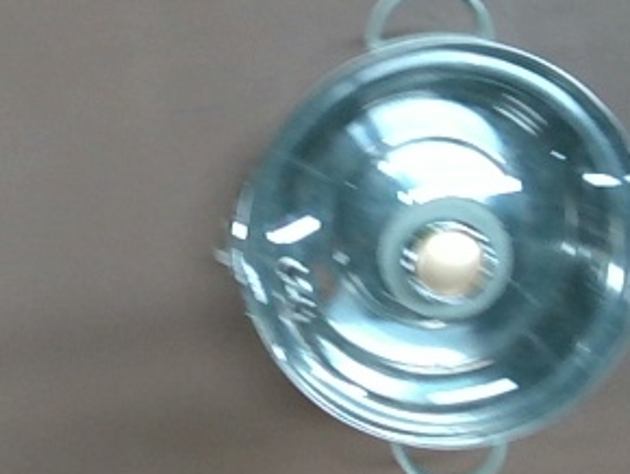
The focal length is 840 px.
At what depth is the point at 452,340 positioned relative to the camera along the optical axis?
0.564 metres

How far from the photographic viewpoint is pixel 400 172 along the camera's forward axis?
589 mm

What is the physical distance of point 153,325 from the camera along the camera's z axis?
65.0 cm

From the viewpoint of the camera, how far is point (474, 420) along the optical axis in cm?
51.4

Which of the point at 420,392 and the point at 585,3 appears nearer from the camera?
the point at 420,392

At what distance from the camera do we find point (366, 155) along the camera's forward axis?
0.579 m

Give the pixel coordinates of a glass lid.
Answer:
(448, 255)

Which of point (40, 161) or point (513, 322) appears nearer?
point (513, 322)

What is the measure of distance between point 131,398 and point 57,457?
0.081 m

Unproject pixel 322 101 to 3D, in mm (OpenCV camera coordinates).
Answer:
(4, -80, 502)

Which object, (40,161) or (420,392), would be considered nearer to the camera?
(420,392)

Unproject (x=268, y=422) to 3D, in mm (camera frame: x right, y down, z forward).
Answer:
(-37, 146, 652)

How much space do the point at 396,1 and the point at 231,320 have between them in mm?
264

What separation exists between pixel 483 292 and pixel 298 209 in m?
0.150

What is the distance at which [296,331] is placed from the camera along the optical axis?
0.523 metres

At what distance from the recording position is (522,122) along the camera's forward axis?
54.1 centimetres

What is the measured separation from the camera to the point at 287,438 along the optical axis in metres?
0.652

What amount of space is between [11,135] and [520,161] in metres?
0.378
